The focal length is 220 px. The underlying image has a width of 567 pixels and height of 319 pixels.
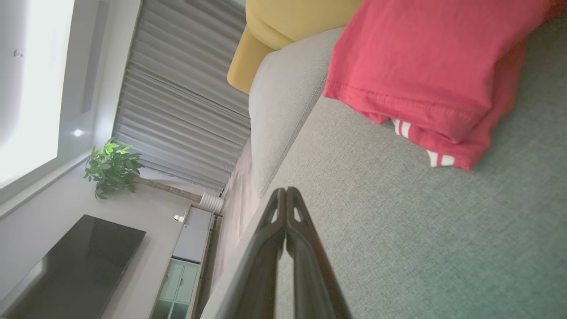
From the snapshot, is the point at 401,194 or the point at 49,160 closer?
the point at 401,194

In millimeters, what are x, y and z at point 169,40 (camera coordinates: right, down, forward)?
(-1626, -1949, 3052)

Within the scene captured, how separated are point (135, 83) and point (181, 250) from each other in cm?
266.1

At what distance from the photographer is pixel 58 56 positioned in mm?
2358

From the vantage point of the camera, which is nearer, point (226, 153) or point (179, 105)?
point (179, 105)

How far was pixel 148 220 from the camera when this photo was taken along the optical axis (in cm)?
297.3

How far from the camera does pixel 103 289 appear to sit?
78.78 inches

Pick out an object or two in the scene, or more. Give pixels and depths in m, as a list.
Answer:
- garment [420, 75]: 0.137 m

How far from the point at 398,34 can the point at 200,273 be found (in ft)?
8.778

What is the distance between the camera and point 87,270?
206.3 cm

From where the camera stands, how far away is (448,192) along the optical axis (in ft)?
0.432

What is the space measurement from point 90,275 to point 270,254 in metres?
2.876

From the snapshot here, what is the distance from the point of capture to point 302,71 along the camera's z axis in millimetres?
622

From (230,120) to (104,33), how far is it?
202.3 cm

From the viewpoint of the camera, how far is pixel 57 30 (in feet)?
7.315

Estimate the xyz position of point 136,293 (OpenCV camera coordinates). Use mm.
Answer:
(-1509, 1191, 2177)

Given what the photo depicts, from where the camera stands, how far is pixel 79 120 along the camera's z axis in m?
3.178

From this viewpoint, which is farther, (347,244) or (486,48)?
(347,244)
